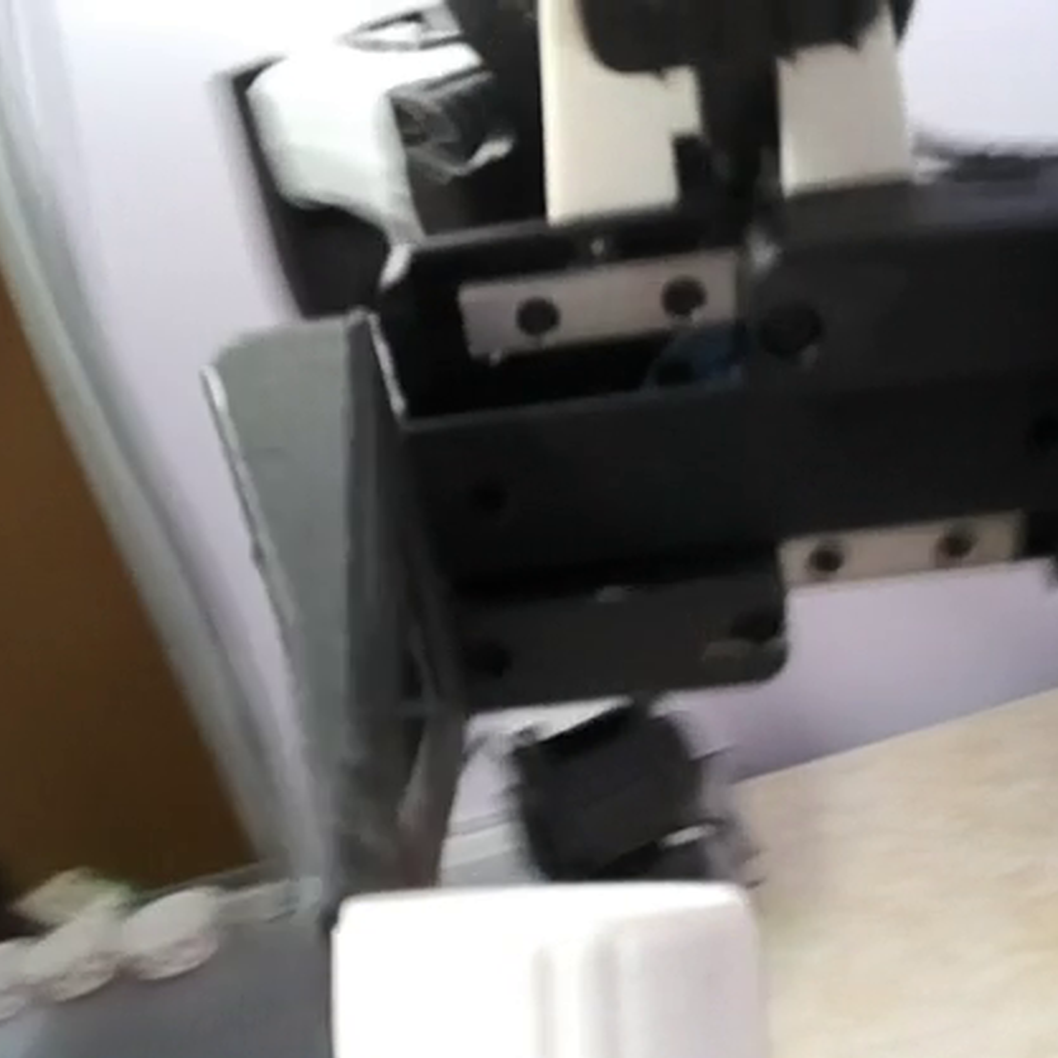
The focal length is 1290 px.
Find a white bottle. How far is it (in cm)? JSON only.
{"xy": [551, 1051], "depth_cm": 7.4}
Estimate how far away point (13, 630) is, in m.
1.006
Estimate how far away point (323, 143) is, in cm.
42.5
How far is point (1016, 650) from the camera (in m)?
0.768
